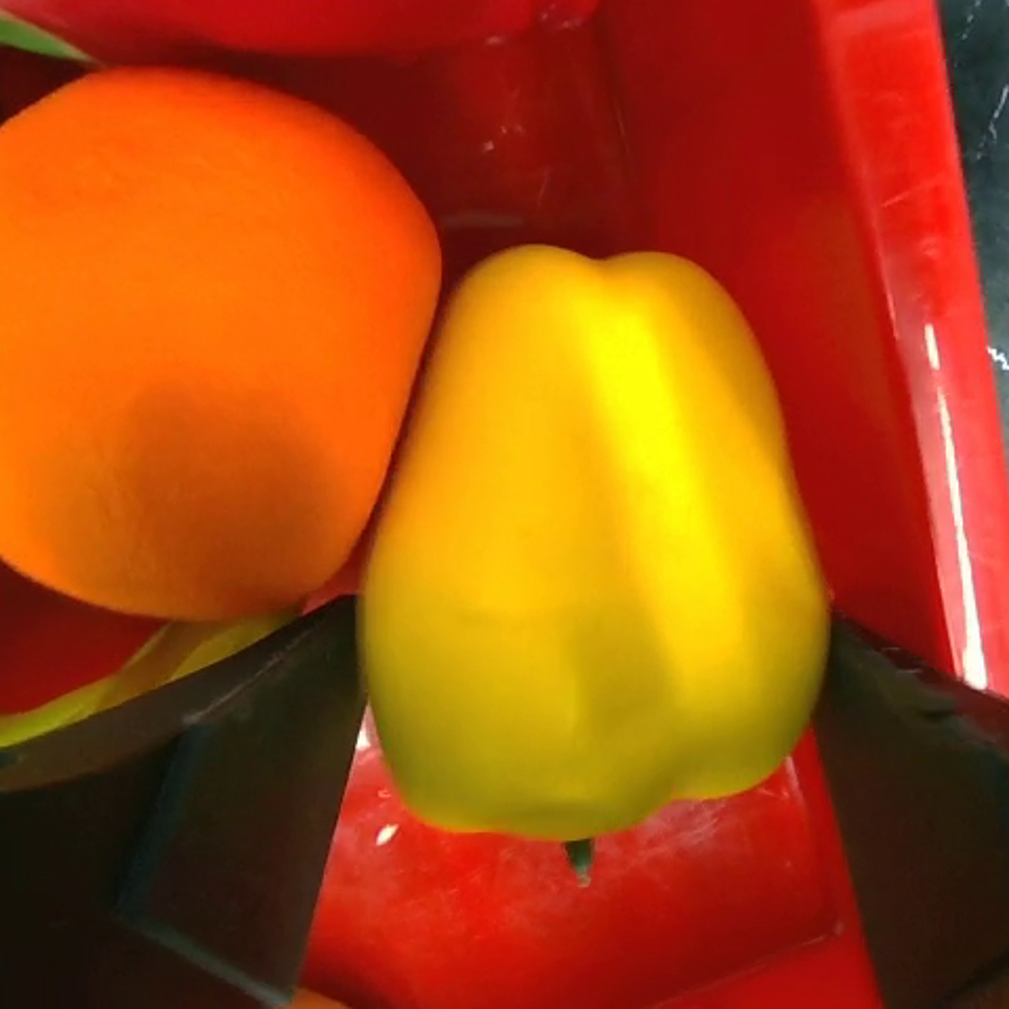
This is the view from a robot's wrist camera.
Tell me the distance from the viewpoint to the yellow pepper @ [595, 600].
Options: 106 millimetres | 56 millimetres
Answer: 106 millimetres
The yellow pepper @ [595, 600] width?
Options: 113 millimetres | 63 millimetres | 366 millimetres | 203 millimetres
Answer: 63 millimetres
